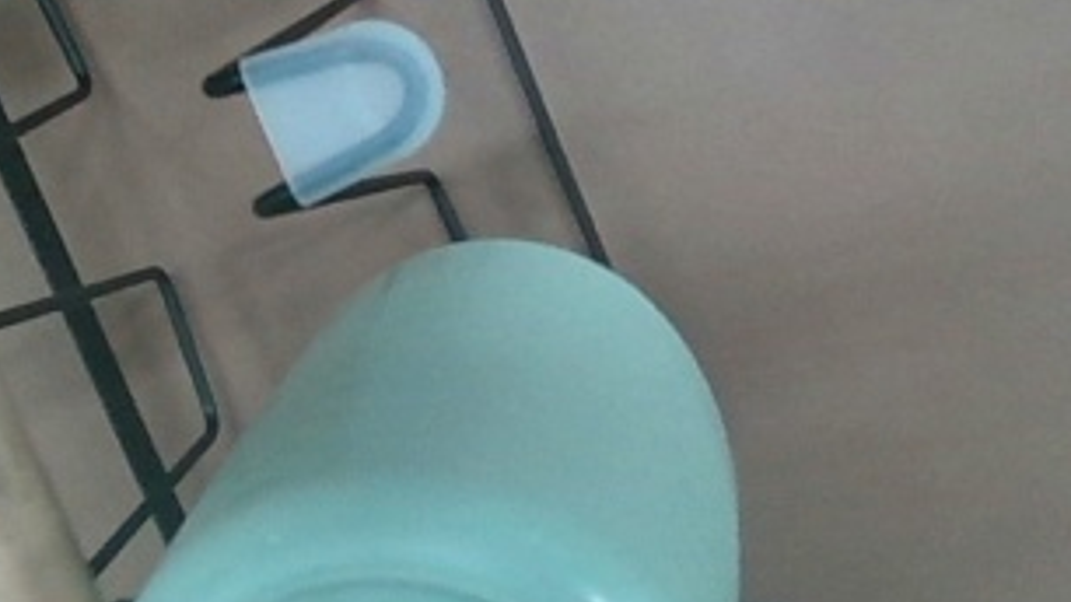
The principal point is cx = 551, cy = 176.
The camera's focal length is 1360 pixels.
Q1. so where's the grey-tipped pegs relative to the camera? x, y, z please, in meters, axes x right, y down, z forward.
A1. -0.027, -0.009, 0.179

